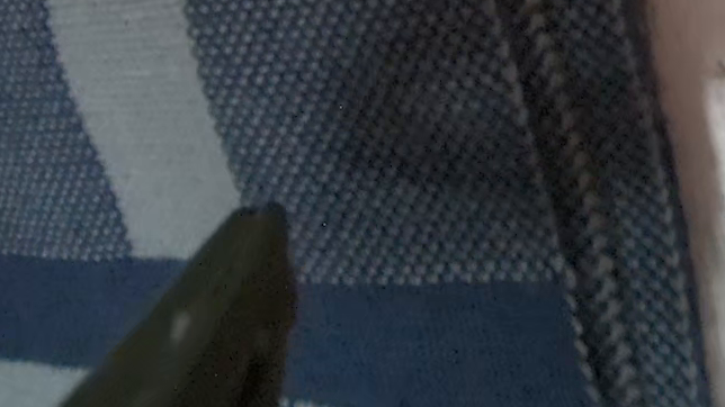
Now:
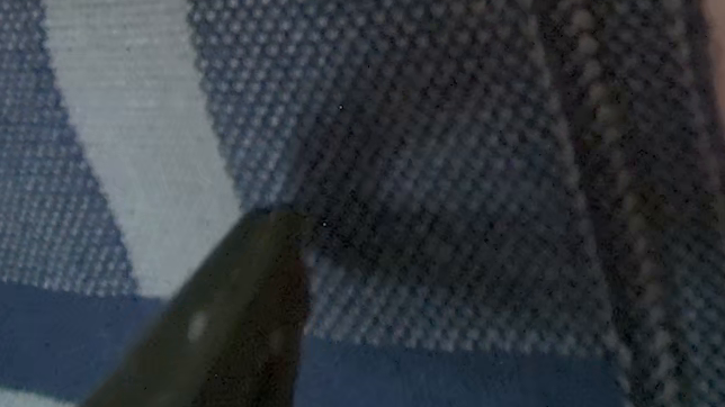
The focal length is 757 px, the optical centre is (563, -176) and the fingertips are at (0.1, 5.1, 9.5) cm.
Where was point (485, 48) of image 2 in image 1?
[444, 3]
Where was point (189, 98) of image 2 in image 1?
[182, 64]
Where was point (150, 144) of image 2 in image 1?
[145, 110]
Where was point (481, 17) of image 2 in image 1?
out of view
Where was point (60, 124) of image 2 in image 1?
[61, 97]
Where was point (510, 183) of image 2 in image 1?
[468, 124]
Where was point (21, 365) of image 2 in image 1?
[19, 335]
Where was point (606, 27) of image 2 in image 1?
out of view
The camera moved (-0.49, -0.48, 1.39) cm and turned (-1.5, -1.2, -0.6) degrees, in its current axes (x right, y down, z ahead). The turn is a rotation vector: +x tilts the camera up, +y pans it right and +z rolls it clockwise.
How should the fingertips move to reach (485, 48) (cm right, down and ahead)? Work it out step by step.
Same point in image 1: (444, 3)
Lens distortion: small
Corrected for the turn = (444, 3) rotated by (1.5, 1.2, 0.6) degrees = (459, -19)
Parallax in y = -19 - 48 = -67 px
Pixels from centre = -19 - (-176) = 157 px
Depth = (focal length * move down - pixels from centre * move ahead) / parallax = (757 * (-0.48) - 157 * 1.39) / (-67) = (-363.36 - 218.23) / (-67) = -581.59 / (-67) = 8.7 cm
Right of the camera: about -0.9 cm
Down from the camera: about 2.4 cm
From the fingertips = (right, down, depth) - fingertips = (-0.9, 2.4, 8.7) - (0.1, 5.1, 9.5) = (-1.0, -2.7, -0.8) cm
Between the fingers? no
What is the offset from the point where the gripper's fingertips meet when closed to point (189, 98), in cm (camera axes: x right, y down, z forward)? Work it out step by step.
Same point in image 1: (182, 64)
Lens distortion: small
Corrected for the turn = (182, 64) rotated by (1.5, 1.2, 0.6) degrees = (202, 36)
Parallax in y = 36 - 98 = -62 px
Pixels from centre = 36 - (-176) = 212 px
Depth = (focal length * move down - pixels from centre * move ahead) / parallax = (757 * (-0.48) - 212 * 1.39) / (-62) = (-363.36 - 294.68) / (-62) = -658.04 / (-62) = 10.6 cm
Right of the camera: about -5.2 cm
Down from the camera: about 3.6 cm
From the fingertips = (right, down, depth) - fingertips = (-5.2, 3.6, 10.6) - (0.1, 5.1, 9.5) = (-5.3, -1.5, 1.1) cm
Between the fingers? no
